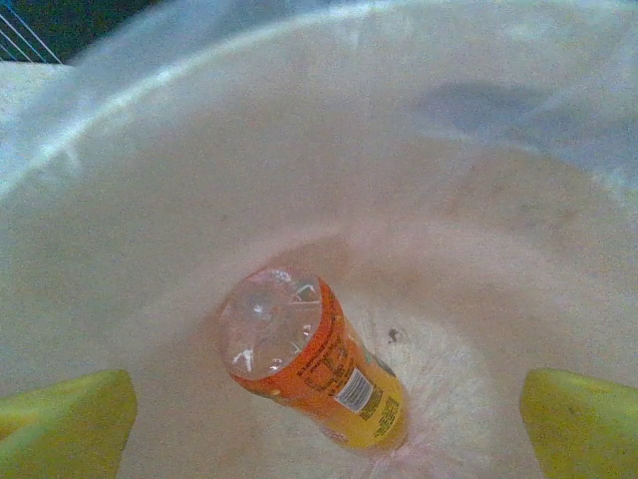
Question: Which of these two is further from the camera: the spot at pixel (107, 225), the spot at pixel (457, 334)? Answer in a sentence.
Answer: Seen from the camera, of the spot at pixel (107, 225) and the spot at pixel (457, 334) the further one is the spot at pixel (457, 334).

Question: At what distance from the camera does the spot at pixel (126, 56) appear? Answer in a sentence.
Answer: In this image, the depth of the spot at pixel (126, 56) is roughly 9.0 cm.

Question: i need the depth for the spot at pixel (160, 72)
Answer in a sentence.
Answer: Relative to the camera, the spot at pixel (160, 72) sits at a depth of 9.1 cm.

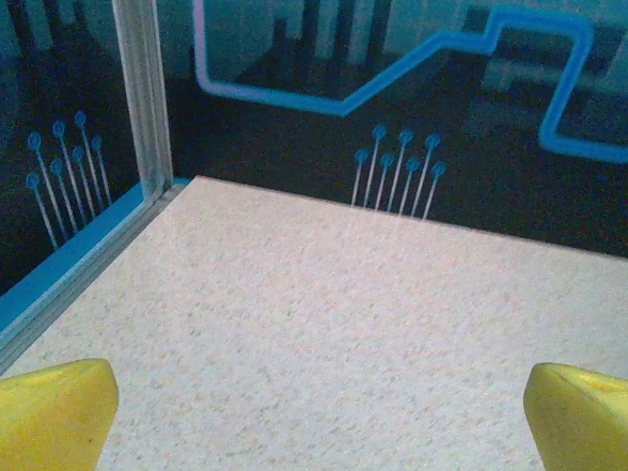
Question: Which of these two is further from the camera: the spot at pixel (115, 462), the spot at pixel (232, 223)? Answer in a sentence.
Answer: Seen from the camera, of the spot at pixel (115, 462) and the spot at pixel (232, 223) the further one is the spot at pixel (232, 223).

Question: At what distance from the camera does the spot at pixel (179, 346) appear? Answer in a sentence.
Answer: In this image, the depth of the spot at pixel (179, 346) is roughly 40.2 cm.

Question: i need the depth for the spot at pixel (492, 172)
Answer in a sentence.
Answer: Relative to the camera, the spot at pixel (492, 172) sits at a depth of 57.3 cm.

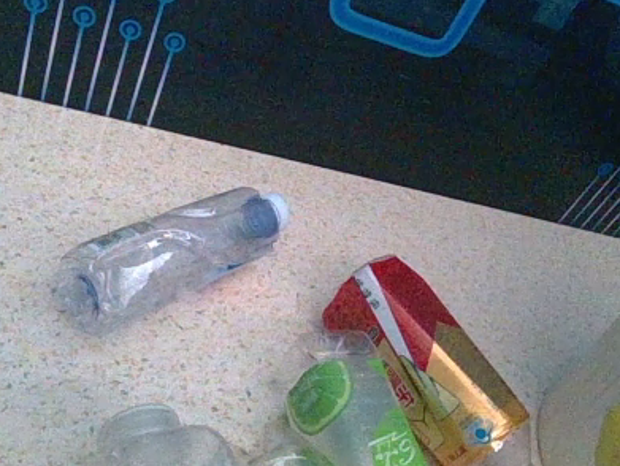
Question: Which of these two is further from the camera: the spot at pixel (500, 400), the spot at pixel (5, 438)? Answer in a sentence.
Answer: Seen from the camera, of the spot at pixel (500, 400) and the spot at pixel (5, 438) the further one is the spot at pixel (500, 400).

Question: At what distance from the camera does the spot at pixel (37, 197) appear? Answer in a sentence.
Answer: In this image, the depth of the spot at pixel (37, 197) is roughly 43.2 cm.

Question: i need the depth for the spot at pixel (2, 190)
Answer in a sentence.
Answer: Relative to the camera, the spot at pixel (2, 190) sits at a depth of 42.1 cm.

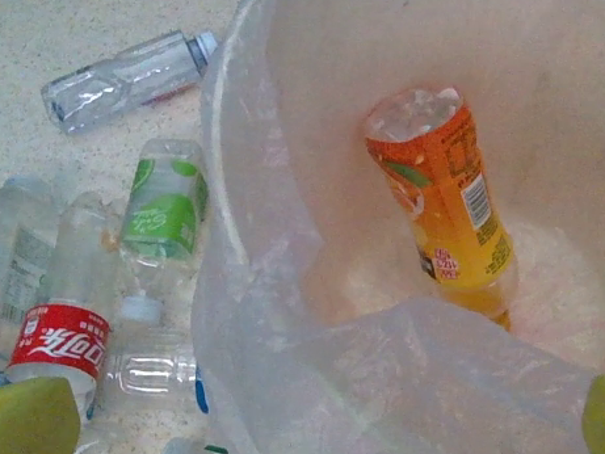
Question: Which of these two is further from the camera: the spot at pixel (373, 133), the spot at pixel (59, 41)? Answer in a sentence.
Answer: Seen from the camera, of the spot at pixel (373, 133) and the spot at pixel (59, 41) the further one is the spot at pixel (59, 41).

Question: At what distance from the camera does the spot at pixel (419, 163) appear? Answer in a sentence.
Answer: In this image, the depth of the spot at pixel (419, 163) is roughly 28.2 cm.

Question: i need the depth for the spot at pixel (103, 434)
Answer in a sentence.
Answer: Relative to the camera, the spot at pixel (103, 434) sits at a depth of 41.1 cm.

